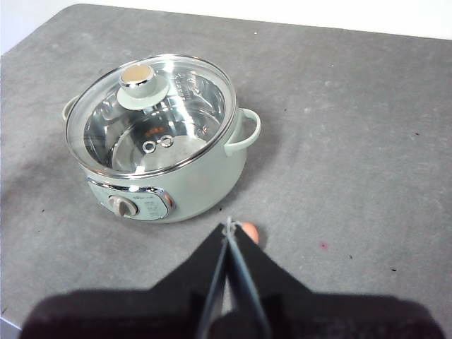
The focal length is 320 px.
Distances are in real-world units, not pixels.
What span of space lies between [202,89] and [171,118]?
0.254 ft

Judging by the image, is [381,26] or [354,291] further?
[381,26]

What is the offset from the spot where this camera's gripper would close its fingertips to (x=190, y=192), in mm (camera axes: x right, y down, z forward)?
(-54, 6, 283)

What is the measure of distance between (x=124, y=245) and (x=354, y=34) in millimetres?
637

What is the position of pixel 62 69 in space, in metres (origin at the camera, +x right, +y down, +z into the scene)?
(-0.407, -0.238, 0.770)

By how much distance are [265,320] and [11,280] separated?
0.529 metres

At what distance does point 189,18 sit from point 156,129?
45.2 cm

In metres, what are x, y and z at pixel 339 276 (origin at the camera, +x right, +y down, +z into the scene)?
(0.138, 0.138, 0.409)

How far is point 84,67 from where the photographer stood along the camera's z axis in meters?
0.764

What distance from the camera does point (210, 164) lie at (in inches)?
16.04

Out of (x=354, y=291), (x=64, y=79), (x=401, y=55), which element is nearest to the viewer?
(x=354, y=291)

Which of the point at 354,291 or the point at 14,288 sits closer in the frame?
the point at 354,291

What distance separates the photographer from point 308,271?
419mm

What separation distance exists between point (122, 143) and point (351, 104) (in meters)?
0.406

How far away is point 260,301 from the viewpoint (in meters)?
0.074

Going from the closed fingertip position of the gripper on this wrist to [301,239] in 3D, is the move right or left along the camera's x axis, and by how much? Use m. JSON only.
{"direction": "right", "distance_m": 0.098}

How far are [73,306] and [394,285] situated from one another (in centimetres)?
42.8

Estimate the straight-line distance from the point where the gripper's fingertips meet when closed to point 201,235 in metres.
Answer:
0.345

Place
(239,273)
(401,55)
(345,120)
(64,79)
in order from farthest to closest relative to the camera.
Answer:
(64,79) → (401,55) → (345,120) → (239,273)

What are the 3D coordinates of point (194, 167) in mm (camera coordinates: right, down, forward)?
(-46, -1, 392)

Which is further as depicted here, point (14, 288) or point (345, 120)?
point (345, 120)

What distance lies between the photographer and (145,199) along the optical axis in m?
0.398

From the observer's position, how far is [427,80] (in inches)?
23.25

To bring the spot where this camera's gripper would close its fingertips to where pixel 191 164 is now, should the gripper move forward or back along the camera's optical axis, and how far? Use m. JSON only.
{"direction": "forward", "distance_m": 0.252}

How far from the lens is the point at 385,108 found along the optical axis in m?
0.563

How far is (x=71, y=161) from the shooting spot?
1.938 feet

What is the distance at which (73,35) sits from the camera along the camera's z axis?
86.3cm
